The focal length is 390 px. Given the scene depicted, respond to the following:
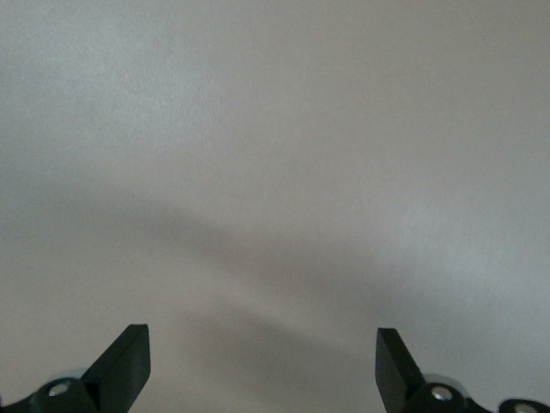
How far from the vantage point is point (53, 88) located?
24.7cm

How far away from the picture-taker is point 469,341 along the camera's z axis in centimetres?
28.3

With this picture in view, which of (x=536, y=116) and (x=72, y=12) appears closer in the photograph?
(x=72, y=12)

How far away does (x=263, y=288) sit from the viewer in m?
0.27

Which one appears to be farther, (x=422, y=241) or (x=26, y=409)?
(x=422, y=241)

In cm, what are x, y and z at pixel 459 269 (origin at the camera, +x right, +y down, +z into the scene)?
(13.6, 4.6, 27.8)

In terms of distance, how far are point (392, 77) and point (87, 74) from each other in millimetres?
203

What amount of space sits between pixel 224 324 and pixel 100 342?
0.08 meters

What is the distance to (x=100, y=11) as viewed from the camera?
0.806 feet

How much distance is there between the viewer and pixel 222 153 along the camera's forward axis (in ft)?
0.85

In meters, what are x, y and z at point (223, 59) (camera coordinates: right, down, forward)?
(-0.034, -0.097, 0.254)

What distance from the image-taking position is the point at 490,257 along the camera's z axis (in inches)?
11.00

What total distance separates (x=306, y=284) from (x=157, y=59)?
180 millimetres

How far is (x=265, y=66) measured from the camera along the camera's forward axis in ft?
0.84

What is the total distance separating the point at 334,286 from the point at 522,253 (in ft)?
0.48

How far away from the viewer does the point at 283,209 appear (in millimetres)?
264

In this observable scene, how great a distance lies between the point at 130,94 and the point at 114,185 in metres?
0.06

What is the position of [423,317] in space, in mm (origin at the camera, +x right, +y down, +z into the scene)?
(108, 81, 279)

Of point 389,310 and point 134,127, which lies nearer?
point 134,127

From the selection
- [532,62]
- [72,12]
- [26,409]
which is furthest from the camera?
[532,62]

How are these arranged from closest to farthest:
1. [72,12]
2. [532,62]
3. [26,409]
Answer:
1. [26,409]
2. [72,12]
3. [532,62]

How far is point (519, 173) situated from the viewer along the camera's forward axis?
10.88 inches

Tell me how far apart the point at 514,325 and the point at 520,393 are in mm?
54
